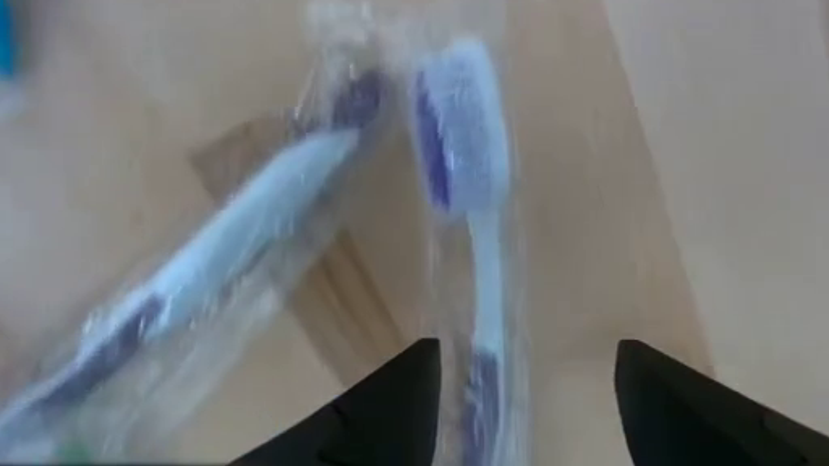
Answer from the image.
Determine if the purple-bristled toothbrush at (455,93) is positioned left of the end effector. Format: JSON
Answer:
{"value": true}
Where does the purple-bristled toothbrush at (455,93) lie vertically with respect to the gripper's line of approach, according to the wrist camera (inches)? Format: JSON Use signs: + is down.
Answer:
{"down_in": -2.0}
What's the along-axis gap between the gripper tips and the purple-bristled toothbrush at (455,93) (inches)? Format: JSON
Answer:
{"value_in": 0.5}
